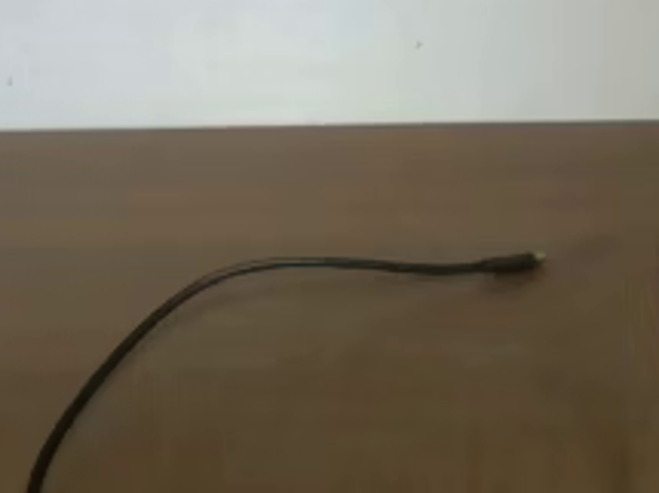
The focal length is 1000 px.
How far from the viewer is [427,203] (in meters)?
0.534

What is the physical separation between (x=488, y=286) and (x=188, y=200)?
194mm

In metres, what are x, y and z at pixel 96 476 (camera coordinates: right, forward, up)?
(-0.082, 0.383, -0.084)

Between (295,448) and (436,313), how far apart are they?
0.320 ft

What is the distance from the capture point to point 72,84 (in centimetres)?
66.8

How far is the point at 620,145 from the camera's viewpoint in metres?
0.571

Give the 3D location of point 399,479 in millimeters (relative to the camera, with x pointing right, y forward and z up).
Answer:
(26, 355, -83)

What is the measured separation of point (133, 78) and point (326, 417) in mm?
338

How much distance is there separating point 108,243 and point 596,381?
0.888 ft

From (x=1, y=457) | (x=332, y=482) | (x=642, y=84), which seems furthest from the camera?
(x=642, y=84)

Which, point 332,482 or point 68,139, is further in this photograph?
point 68,139

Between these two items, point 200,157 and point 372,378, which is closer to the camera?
point 372,378

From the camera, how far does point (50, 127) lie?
2.255ft

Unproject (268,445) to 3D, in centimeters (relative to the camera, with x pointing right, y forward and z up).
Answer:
(-2.1, 38.2, -7.4)

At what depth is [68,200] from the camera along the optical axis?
0.590 m

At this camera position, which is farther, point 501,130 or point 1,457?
point 501,130

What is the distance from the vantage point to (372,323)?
44.4 centimetres

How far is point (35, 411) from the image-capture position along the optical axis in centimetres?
42.3

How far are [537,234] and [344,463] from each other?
0.595 ft

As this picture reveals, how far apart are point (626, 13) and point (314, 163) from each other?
0.672ft

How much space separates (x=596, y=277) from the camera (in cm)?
45.1

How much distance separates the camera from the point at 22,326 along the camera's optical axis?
18.93 inches

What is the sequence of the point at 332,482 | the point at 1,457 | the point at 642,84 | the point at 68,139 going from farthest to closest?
1. the point at 68,139
2. the point at 642,84
3. the point at 1,457
4. the point at 332,482
